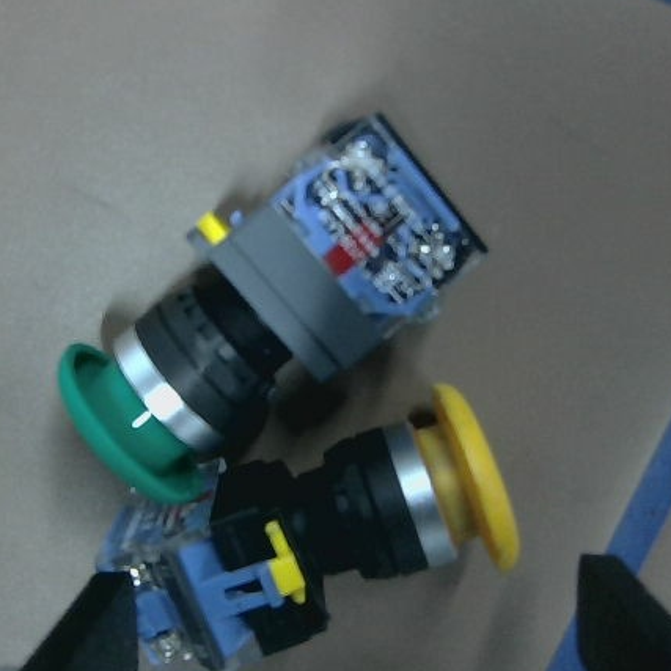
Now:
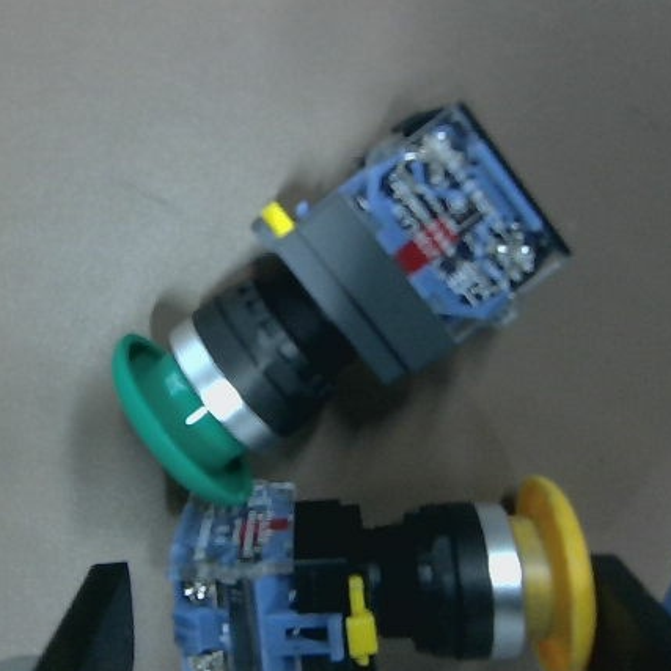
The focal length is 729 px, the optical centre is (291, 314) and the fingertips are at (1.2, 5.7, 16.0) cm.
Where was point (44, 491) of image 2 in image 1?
out of view
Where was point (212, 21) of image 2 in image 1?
[152, 32]
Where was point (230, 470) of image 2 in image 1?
[177, 471]
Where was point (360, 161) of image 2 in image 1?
[289, 169]
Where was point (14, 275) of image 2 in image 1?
out of view
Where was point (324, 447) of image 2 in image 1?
[269, 447]
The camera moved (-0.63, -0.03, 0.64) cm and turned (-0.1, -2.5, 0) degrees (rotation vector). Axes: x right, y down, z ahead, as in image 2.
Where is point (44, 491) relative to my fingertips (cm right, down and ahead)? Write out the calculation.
Same point in image 1: out of view, so can't triangulate
Estimated depth ≈ 16.7 cm
Right of the camera = (x − centre x) × depth ÷ focal length = (44 − 291) × 16.7 ÷ 729 = -5.7 cm
Down from the camera = (y − centre y) × depth ÷ focal length = (491 − 314) × 16.7 ÷ 729 = 4.1 cm
Offset = (right, down, depth) − fingertips = (-5.7, 4.1, 16.7) − (1.2, 5.7, 16.0) = (-6.9, -1.6, 0.7) cm
Is that point where the fingertips would close? no
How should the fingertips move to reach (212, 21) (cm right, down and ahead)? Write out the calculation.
Same point in image 1: (152, 32)
Lens distortion: small
Without the rotation = (152, 32) rotated by (0.1, 2.5, 0) degrees = (185, 33)
Shift in x = 185 − 212 = -27 px
Pixels from centre = 185 − 291 = -106 px
Depth = (focal length × move right − pixels from centre × move ahead) ÷ shift = (729 × (-0.63) − (-106) × 0.64) ÷ (-27) = (-459.27 − (-67.84)) ÷ (-27) = -391.43 ÷ (-27) = 14.5 cm
Right of the camera = (x − centre x) × depth ÷ focal length = (212 − 291) × 14.5 ÷ 729 = -1.6 cm
Down from the camera = (y − centre y) × depth ÷ focal length = (21 − 314) × 14.5 ÷ 729 = -5.8 cm
Offset = (right, down, depth) − fingertips = (-1.6, -5.8, 14.5) − (1.2, 5.7, 16.0) = (-2.8, -11.5, -1.5) cm
Is that point where the fingertips would close? no
